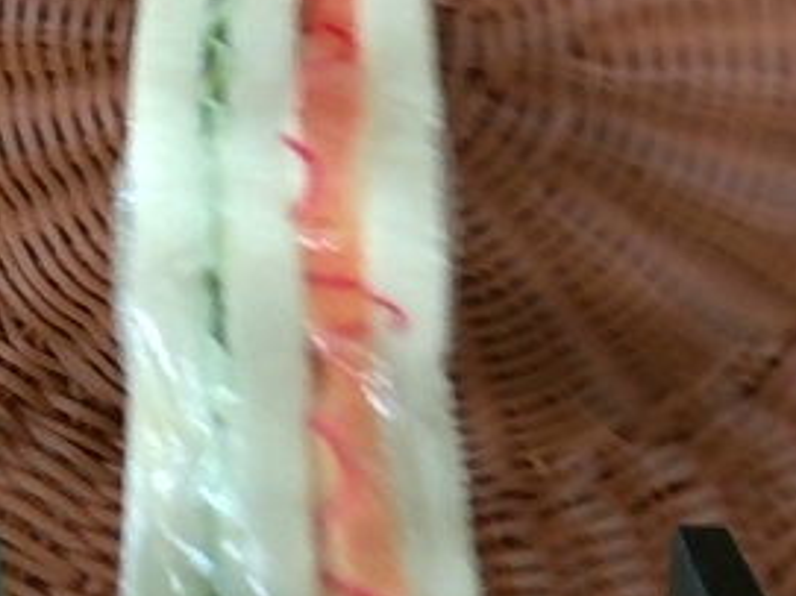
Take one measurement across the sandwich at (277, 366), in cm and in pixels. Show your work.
Actual size ~ 4.8 cm
Edges: (125, 367), (448, 365)
Size in the image = sqrt((448 - 125)**2 + (367 - 365)**2) = 323 px
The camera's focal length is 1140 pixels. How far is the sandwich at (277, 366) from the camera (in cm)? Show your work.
Distance = focal length * actual size / size in the image = 1140 * 4.8 / 323 = 16.9 cm
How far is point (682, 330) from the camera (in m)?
0.251
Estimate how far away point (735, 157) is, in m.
0.238
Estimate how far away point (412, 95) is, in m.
0.184
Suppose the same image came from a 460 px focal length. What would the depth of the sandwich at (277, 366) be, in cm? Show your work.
Distance = focal length * actual size / size in the image = 460 * 4.8 / 323 = 6.8 cm
